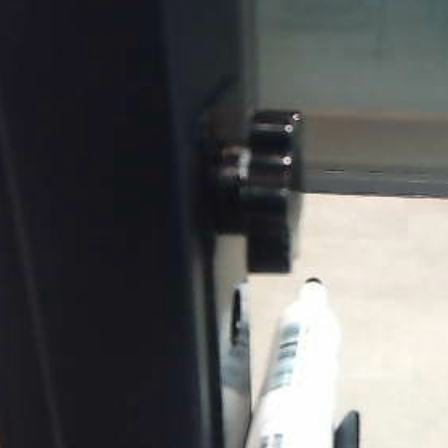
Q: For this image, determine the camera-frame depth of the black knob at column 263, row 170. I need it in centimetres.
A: It's roughly 8.9 centimetres from the lens.
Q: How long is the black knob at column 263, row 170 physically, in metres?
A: Best guess, 0.021 metres.
